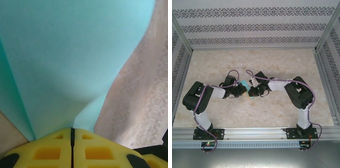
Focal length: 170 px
How far in the gripper's pointing direction does the teal paper at (66, 37) lie beyond the fingertips, in millimetres?
9 mm.
Does the extended centerline of the gripper come within 20 mm of the teal paper at (66, 37)?
No.
